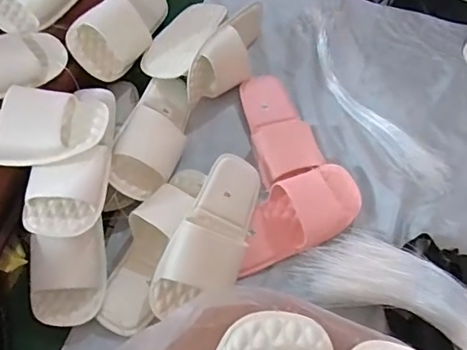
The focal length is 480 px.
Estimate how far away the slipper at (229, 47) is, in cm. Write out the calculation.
Opposite edges: (262, 10), (188, 98)
Real span parallel to the image plane ≈ 19.1 cm
Span in the image = √((262 − 188)² + (98 − 10)²) = 115 px
Depth = focal length × real span / span in the image = 480 × 19.1 / 115 = 79.7 cm
